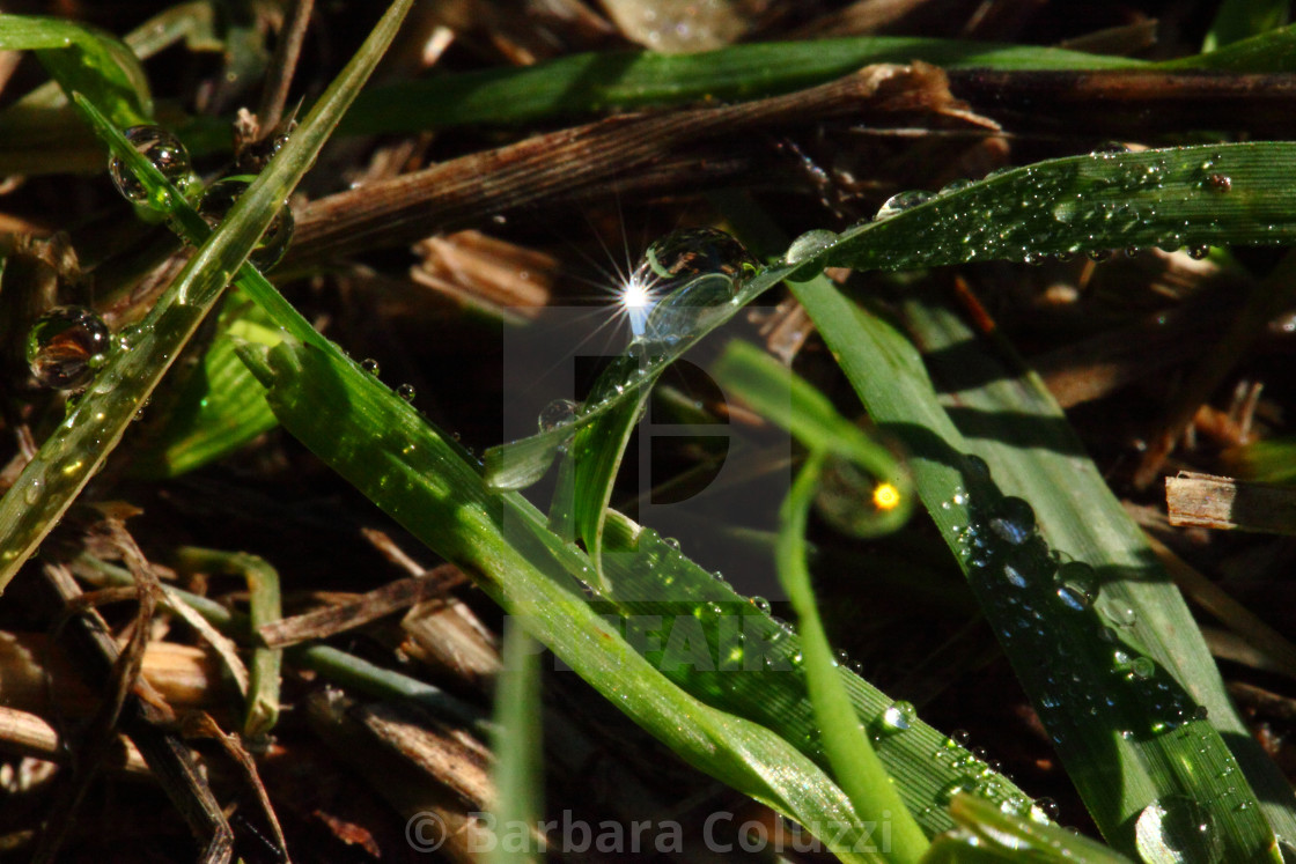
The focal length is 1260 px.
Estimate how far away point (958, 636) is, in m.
0.047
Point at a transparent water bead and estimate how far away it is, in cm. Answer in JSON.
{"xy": [689, 280], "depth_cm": 4.3}
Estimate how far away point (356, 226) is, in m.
0.051
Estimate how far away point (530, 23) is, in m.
0.062
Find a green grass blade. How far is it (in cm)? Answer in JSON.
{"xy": [667, 82], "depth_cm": 5.4}
